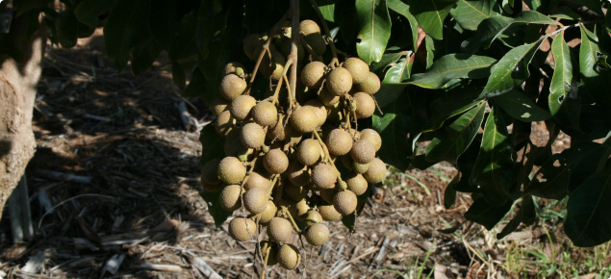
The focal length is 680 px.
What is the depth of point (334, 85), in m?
0.564
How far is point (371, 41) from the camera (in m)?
0.609
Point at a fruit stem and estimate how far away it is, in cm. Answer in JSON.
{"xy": [266, 50], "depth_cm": 60.7}
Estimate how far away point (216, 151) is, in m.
0.722
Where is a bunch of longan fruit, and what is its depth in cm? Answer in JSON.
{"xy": [293, 145], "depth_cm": 60.4}
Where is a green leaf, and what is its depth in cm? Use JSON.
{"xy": [495, 160], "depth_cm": 63.1}
